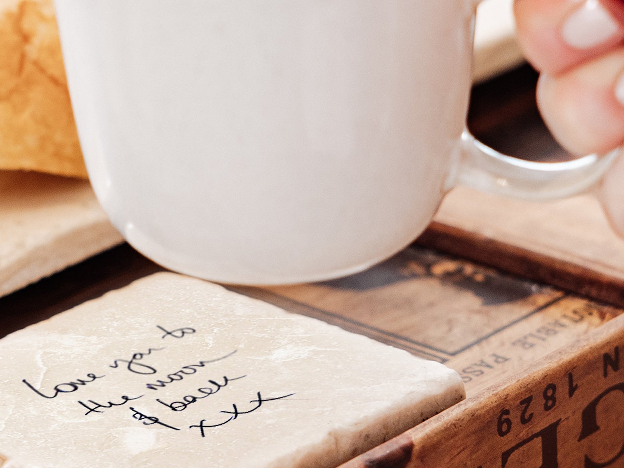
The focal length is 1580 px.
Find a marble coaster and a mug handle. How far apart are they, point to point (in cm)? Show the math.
Marble coaster: pixel (163, 405), depth ≈ 35.9 cm
Mug handle: pixel (526, 173), depth ≈ 35.3 cm
Difference in the image plane ≈ 9.7 cm
Depth difference = 35.9 − 35.3 = 0.6 cm
Straight-line distance = √(difference in the image plane² + depth difference²) = √(9.7² + 0.6²) = 9.7 cm
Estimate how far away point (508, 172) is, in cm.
35.5
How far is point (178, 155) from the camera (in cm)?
32.6
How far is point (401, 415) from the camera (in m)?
0.353
